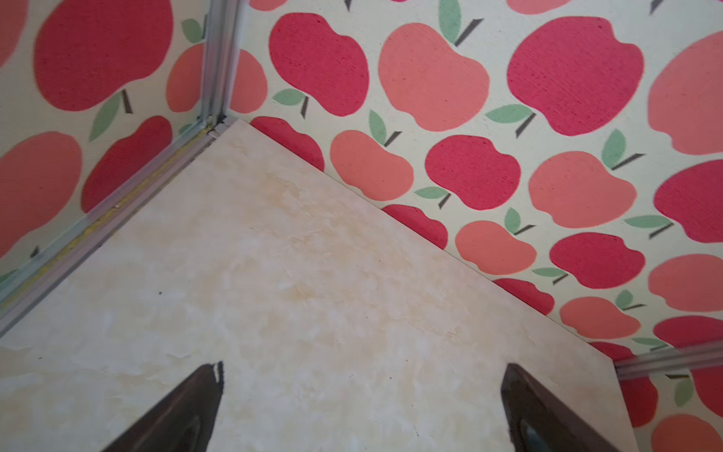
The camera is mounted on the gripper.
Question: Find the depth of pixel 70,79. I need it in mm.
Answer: approximately 298 mm

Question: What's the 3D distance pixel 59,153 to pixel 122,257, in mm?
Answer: approximately 133 mm

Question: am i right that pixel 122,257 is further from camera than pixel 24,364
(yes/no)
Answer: yes

